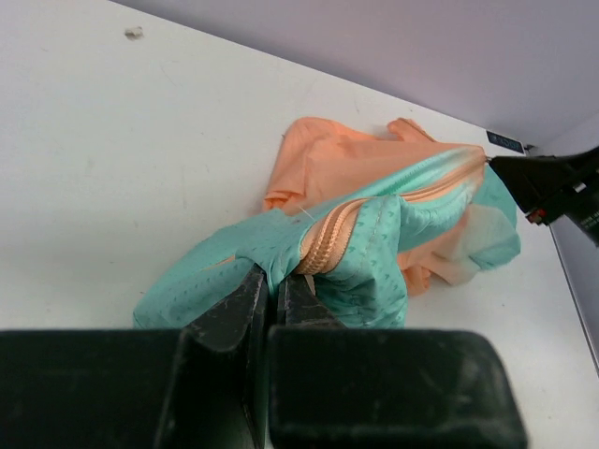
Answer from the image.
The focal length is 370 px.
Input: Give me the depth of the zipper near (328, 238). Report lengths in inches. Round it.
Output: The camera is 5 inches from the zipper near (328, 238).
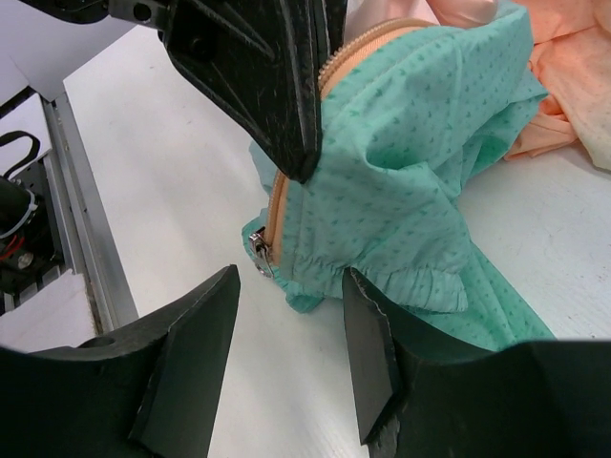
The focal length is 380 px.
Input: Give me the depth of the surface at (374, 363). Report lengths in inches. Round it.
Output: The camera is 3 inches from the surface at (374, 363).
